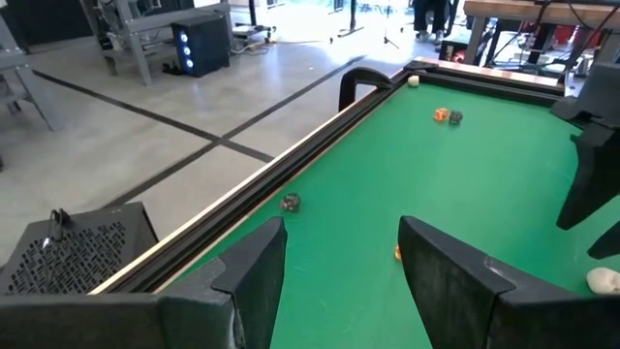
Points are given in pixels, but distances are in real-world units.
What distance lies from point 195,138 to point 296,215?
186.8 cm

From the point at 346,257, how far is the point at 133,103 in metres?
2.698

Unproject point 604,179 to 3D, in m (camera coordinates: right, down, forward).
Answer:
(0.233, 0.002, 0.248)

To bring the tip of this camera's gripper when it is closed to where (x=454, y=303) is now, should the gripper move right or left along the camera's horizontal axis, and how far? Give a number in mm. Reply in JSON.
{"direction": "right", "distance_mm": 22}

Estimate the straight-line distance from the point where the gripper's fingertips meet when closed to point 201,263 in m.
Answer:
0.216

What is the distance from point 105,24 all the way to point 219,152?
2.092 m

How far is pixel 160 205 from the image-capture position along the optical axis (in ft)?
4.990

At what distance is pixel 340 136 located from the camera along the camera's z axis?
467 millimetres

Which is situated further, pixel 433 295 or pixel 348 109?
pixel 348 109

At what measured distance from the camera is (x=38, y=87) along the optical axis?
2.075 m

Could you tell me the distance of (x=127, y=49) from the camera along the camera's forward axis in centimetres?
278.0

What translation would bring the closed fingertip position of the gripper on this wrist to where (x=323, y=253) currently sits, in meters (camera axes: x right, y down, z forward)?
(-0.001, 0.052, 0.185)

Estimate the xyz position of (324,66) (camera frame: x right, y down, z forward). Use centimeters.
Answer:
(10.9, -110.4, 312.8)

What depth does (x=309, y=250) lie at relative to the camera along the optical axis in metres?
0.296

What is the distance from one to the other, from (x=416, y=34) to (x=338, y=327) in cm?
453.4

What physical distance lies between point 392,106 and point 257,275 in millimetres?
529

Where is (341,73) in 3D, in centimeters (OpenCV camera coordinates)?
(26.8, -98.3, 296.9)

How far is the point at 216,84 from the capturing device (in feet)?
9.058

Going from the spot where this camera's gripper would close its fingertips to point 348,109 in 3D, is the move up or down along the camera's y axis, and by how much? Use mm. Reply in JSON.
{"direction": "up", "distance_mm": 130}

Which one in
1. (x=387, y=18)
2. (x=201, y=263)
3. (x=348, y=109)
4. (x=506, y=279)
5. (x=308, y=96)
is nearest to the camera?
(x=506, y=279)

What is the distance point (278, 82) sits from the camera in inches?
109.30

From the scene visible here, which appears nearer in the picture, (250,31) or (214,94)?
(214,94)

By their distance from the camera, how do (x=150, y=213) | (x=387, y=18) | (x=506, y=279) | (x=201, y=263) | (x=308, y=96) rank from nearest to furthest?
(x=506, y=279)
(x=201, y=263)
(x=150, y=213)
(x=308, y=96)
(x=387, y=18)

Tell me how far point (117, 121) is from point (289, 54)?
1.909 metres

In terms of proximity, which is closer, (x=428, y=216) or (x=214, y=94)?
(x=428, y=216)

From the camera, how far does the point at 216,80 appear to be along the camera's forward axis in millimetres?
2825

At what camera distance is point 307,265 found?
11.14 inches
